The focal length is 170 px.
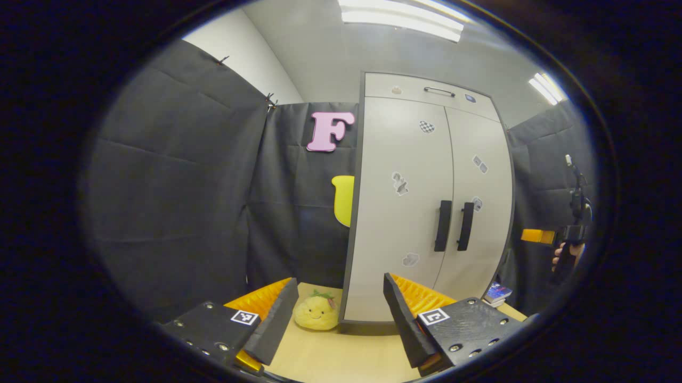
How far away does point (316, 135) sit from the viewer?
3.216ft

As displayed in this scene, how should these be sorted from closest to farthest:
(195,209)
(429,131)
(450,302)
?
(450,302) < (429,131) < (195,209)

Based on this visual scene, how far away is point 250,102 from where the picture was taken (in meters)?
0.911

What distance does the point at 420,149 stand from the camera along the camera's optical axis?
40.8 cm

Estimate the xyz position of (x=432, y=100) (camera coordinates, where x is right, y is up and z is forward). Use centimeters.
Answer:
(29.6, 34.0, 40.6)

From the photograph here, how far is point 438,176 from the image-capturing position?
1.298 ft

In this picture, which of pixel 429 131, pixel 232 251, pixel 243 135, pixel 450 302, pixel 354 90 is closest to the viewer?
pixel 450 302

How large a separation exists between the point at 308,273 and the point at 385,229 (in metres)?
0.708

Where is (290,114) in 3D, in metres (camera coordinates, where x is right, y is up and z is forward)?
(-0.333, 0.617, 1.007)

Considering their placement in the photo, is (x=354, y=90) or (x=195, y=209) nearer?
(x=195, y=209)

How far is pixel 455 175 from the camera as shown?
15.18 inches

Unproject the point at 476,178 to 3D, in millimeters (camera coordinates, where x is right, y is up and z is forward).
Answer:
(392, 52, 370)

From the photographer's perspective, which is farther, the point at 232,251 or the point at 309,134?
the point at 309,134

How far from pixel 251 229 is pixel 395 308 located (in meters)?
1.015

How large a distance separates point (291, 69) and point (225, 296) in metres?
2.869

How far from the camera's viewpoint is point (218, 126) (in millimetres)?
707

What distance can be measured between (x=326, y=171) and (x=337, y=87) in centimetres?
210.9

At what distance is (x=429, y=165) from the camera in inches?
15.82

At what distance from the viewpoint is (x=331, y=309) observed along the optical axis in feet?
1.623

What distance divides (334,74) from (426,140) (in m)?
2.287

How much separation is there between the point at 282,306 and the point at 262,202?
0.938 meters

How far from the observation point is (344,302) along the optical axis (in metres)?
0.424

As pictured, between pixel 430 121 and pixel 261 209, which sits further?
pixel 261 209
